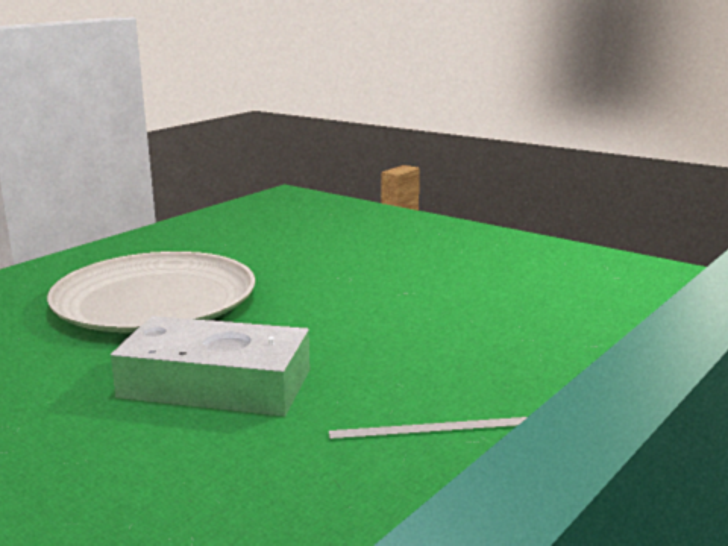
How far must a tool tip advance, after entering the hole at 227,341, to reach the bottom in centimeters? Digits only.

0.7

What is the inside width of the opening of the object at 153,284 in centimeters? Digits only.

25.1

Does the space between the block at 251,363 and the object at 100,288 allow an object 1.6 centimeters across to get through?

yep

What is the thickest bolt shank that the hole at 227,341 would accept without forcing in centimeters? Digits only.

4.8

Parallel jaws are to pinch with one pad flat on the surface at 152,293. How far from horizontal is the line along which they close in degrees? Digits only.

90

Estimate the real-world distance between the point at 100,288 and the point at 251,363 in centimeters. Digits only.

39.5

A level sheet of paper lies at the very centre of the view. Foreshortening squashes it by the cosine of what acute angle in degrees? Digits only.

70

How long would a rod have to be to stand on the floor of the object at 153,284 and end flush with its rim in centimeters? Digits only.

2.1

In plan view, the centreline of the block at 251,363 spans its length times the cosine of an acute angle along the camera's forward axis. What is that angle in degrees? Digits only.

80

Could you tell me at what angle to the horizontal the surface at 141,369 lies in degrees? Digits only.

90

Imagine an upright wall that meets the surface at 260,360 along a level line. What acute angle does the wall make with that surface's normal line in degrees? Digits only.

1

